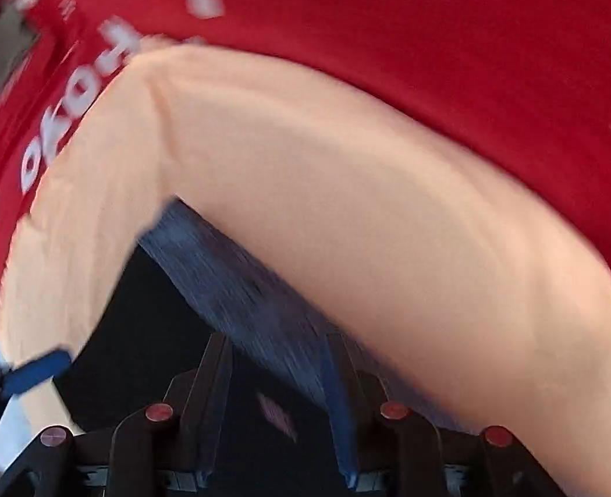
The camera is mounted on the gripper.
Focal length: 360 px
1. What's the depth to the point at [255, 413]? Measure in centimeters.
19.7 centimeters
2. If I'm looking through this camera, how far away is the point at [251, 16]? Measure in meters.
0.195 meters
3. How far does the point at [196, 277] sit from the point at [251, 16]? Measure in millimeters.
175 millimeters
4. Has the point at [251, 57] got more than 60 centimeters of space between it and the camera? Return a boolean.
false
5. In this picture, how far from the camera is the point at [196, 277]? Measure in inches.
8.8 inches
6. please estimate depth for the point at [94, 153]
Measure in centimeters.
32.9 centimeters
